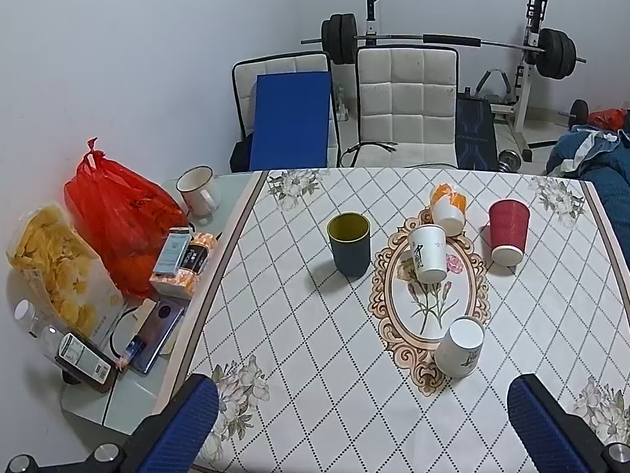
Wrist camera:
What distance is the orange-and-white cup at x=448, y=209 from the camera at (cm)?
Approximately 67.8 centimetres.
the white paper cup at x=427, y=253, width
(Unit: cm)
Just about 6.3 centimetres.
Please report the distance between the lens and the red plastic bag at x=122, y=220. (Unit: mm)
I'd say 609 millimetres.
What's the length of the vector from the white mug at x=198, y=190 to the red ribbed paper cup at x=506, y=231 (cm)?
Looks like 66.5 centimetres.
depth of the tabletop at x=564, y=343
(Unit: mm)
I'd estimate 558 millimetres.
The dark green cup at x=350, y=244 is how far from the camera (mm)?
Its depth is about 592 millimetres.
